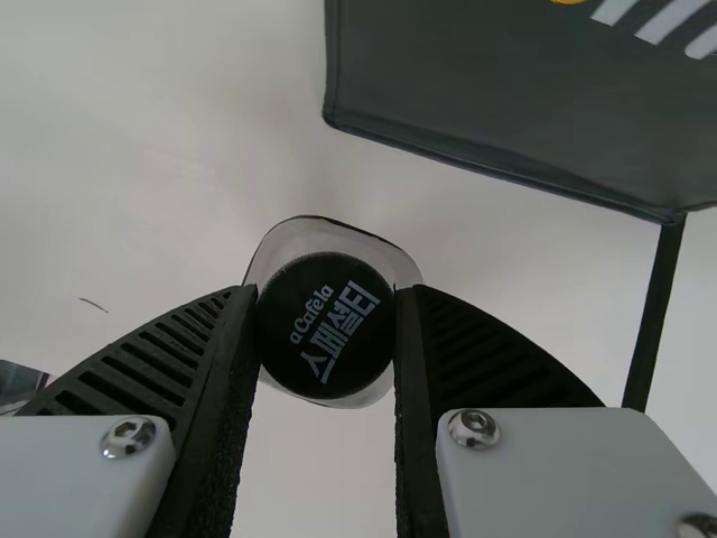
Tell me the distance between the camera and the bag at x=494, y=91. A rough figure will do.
235 mm
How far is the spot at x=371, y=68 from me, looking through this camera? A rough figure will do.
260 mm
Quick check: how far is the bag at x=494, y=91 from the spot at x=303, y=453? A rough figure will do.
265 mm
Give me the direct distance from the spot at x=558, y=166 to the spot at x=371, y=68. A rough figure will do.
147 mm
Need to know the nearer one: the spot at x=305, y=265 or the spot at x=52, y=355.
the spot at x=305, y=265
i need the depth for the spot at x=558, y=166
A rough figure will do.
305 mm
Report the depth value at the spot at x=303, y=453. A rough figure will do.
313 mm
